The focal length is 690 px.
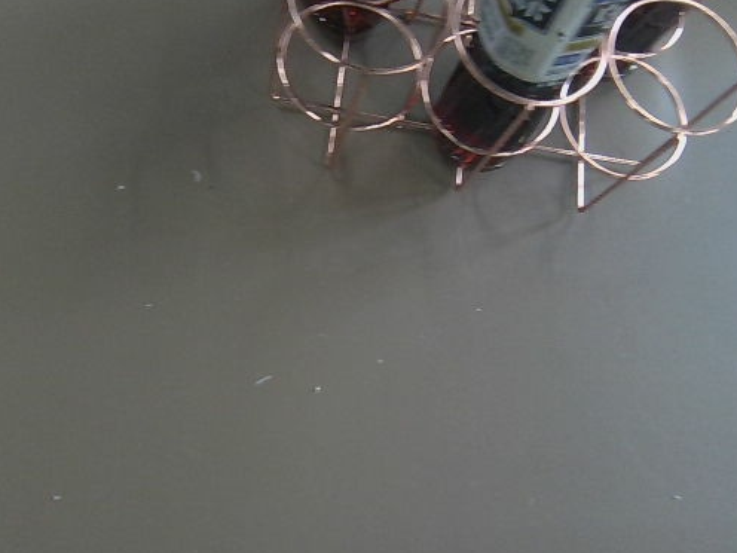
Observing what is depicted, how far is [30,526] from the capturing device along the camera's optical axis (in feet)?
1.18

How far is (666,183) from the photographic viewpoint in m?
0.49

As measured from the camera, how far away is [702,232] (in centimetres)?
49.0

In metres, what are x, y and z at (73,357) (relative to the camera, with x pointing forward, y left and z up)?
(0.388, 0.168, -0.046)

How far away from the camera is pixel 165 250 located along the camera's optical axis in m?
0.41

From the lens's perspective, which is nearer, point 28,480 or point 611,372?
point 28,480

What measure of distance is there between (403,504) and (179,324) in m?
0.17

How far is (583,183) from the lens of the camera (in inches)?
18.95

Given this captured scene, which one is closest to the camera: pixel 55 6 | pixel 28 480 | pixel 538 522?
pixel 28 480

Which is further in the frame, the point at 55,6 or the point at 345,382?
the point at 55,6

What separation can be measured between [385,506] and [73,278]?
0.738 ft

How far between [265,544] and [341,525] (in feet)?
0.14

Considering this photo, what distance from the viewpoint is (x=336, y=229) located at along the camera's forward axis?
0.44 metres

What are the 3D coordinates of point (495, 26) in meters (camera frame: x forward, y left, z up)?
(0.353, -0.064, 0.125)

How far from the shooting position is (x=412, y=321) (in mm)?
432

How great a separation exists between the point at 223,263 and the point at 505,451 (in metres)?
0.21

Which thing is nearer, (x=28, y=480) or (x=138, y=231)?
(x=28, y=480)

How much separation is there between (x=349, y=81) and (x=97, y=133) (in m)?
0.17

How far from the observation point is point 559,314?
452mm

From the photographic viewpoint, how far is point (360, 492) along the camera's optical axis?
0.40 m

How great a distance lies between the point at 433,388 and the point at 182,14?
11.53 inches

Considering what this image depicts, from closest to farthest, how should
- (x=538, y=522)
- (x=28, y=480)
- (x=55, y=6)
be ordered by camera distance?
(x=28, y=480) → (x=538, y=522) → (x=55, y=6)

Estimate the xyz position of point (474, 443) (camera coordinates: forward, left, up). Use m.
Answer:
(0.418, -0.064, -0.102)
